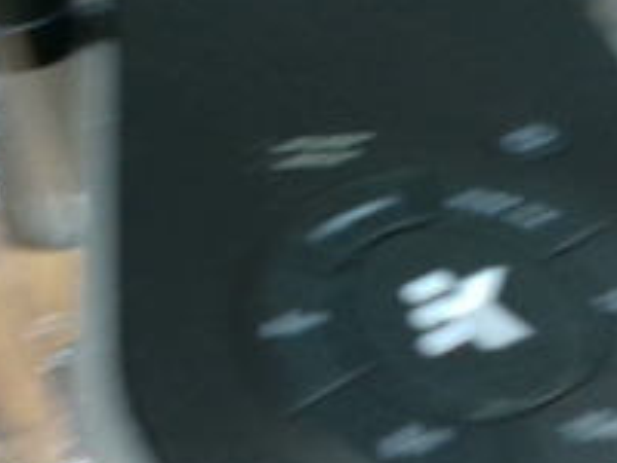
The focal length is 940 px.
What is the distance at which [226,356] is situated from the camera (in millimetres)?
138

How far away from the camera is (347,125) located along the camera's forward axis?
178mm

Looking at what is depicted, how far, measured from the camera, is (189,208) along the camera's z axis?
161mm

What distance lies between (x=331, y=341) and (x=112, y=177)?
0.054 metres

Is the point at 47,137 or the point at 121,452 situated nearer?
the point at 121,452

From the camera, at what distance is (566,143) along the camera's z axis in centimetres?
17.5

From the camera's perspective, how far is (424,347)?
138mm

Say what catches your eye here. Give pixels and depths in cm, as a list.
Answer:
- round button panel (451, 313): 14.3 cm

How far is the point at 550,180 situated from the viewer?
0.166 metres

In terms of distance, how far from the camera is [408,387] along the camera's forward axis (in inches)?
5.25

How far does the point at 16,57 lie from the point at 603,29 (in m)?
0.139

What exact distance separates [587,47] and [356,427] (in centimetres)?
10.9

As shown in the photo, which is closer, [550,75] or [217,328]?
[217,328]

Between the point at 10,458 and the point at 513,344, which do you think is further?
the point at 10,458

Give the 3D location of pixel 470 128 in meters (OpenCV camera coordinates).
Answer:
(0.031, -0.020, 0.177)

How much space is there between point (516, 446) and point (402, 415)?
1.6cm

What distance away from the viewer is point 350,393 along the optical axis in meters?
0.133

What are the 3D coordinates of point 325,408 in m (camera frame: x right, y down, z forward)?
(0.002, 0.025, 0.131)
